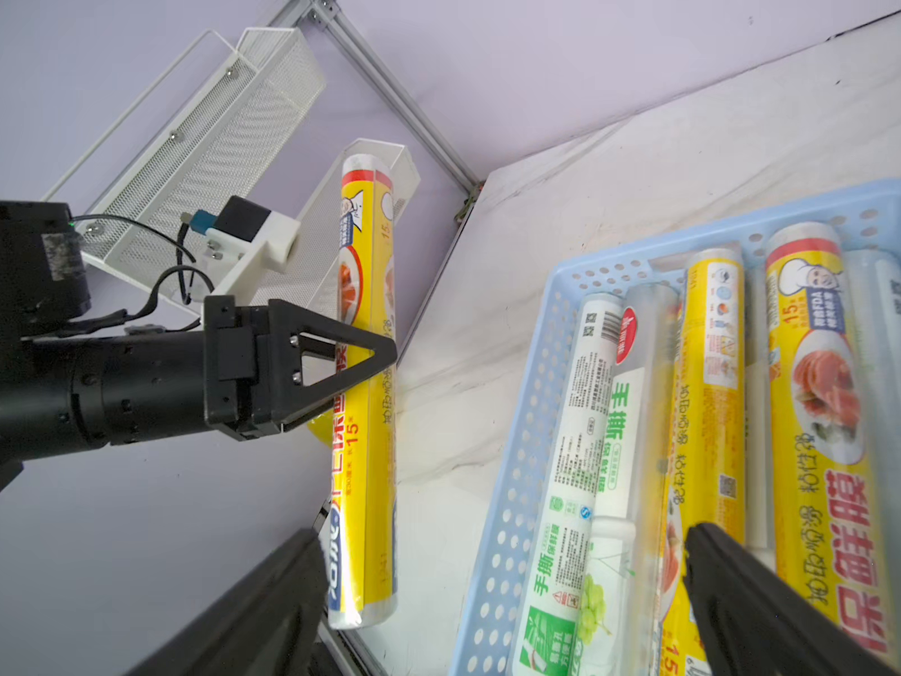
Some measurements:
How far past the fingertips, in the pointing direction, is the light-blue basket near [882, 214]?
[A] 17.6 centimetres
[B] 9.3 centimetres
[A] 17.6 centimetres
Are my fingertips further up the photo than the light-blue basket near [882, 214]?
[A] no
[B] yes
[A] no
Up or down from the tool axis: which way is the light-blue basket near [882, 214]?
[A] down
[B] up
[B] up
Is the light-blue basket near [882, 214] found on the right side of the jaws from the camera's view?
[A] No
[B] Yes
[B] Yes
